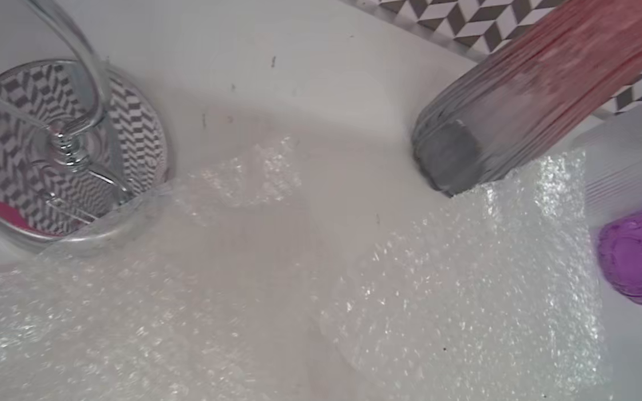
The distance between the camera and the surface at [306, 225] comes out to 35.1 centimetres.
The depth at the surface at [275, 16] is 42.2 centimetres.
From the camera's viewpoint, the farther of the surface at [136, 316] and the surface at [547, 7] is the surface at [547, 7].
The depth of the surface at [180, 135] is 32.7 centimetres.
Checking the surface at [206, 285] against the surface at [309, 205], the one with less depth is the surface at [206, 285].
